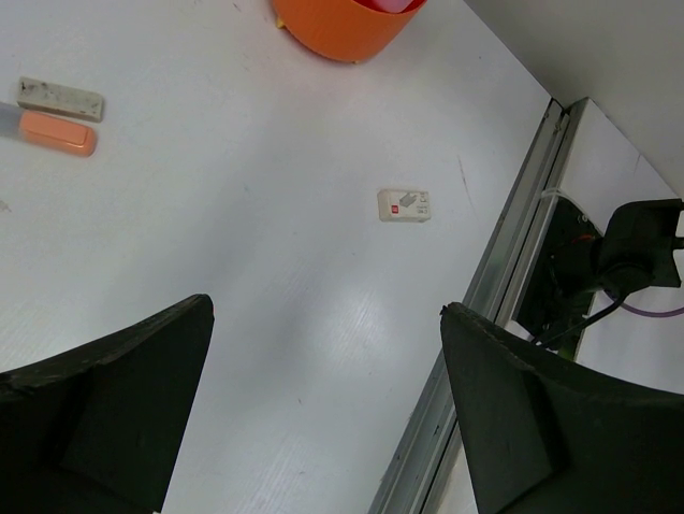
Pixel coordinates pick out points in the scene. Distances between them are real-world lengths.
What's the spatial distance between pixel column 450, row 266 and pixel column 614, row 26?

My estimate is 403 mm.

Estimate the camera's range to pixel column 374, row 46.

It's about 420 mm away.

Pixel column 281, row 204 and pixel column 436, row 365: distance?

Estimated: 227 mm.

